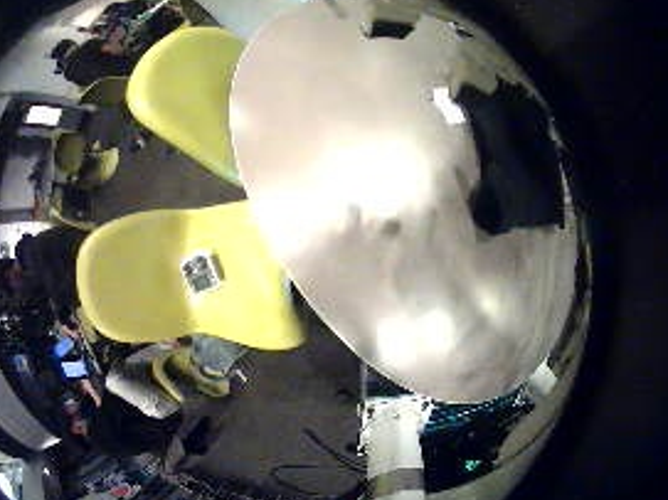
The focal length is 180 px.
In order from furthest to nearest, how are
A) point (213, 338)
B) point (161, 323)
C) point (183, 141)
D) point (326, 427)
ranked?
point (326, 427)
point (213, 338)
point (161, 323)
point (183, 141)

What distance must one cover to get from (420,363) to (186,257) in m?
0.747

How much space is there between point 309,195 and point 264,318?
0.473 metres

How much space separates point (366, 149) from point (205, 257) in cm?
57.2

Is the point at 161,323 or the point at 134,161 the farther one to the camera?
the point at 134,161

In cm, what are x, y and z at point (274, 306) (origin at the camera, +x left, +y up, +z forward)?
(18.0, -18.1, 54.6)

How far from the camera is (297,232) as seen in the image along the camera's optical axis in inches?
8.51

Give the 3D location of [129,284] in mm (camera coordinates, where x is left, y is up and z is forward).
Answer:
(613, -94, 324)

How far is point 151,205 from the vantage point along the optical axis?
3.487 ft

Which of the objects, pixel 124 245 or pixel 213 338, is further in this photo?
pixel 213 338

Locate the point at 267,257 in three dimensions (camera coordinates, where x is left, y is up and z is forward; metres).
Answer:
(0.201, -0.021, 0.542)

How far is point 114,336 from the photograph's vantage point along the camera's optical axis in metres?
0.235

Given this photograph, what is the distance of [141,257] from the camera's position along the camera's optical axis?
0.373m

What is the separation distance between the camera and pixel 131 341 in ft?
0.930

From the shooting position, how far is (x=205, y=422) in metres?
0.723

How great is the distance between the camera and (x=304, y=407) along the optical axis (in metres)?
1.027

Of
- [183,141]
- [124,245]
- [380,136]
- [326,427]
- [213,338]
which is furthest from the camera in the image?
[326,427]

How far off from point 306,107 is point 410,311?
0.280 metres

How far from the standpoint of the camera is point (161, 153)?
1056 mm

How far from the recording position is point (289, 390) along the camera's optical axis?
3.378 feet

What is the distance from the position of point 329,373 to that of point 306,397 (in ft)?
0.891

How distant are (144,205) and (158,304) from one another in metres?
1.405

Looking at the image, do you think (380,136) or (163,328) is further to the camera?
(163,328)
